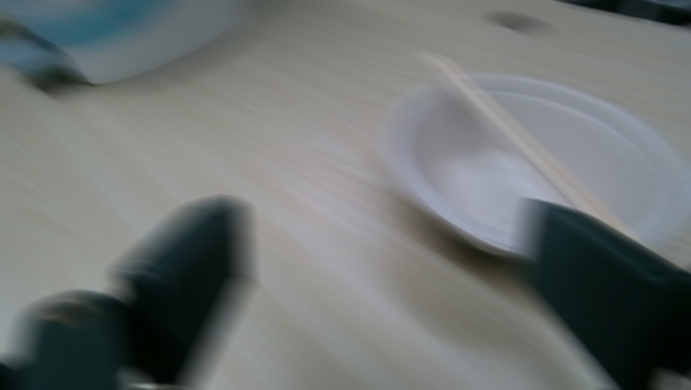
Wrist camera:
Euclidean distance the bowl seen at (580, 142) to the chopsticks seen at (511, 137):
0.063 meters
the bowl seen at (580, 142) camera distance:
0.205 meters
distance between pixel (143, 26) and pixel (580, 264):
0.343 meters
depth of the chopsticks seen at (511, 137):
0.173 meters
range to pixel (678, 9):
1.480 meters
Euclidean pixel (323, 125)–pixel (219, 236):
0.197 meters
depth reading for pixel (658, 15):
1.524 meters
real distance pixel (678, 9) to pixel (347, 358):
2.077 meters
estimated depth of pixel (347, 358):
0.154 meters
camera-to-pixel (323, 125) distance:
0.270 meters
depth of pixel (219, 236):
0.083 meters
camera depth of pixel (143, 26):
0.297 meters
